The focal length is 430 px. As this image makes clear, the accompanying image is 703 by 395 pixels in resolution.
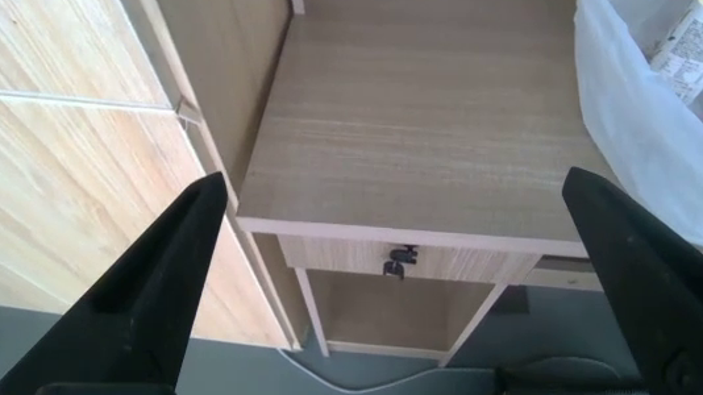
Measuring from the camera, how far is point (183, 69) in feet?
1.091

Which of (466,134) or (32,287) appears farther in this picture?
(32,287)

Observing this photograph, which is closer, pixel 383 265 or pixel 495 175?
pixel 495 175

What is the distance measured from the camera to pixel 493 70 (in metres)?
0.539

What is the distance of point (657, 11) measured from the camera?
511mm

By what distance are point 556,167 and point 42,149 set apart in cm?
51.0

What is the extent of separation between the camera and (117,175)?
1.433ft

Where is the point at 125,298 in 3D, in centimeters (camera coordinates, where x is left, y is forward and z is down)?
(4.6, 8.8, 2.0)

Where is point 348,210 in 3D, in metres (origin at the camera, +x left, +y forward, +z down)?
(0.002, 0.424, 0.013)

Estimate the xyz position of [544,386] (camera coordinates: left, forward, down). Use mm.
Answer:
(-451, 999, 441)

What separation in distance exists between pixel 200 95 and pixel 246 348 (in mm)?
834

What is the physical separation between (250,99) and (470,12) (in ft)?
1.106

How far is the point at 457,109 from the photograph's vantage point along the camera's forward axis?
500 millimetres

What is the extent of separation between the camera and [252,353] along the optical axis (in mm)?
1047

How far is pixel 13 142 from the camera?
412mm

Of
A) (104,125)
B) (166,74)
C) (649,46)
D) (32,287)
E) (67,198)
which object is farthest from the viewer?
(32,287)

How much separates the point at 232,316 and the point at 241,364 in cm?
26.9

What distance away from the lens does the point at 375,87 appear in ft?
1.702

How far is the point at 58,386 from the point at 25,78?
0.360m

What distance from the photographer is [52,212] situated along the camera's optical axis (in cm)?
53.0

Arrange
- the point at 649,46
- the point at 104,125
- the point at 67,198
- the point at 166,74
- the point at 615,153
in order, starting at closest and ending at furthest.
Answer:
the point at 166,74
the point at 104,125
the point at 615,153
the point at 67,198
the point at 649,46

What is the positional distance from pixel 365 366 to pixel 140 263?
3.328ft

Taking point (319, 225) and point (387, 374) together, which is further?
point (387, 374)
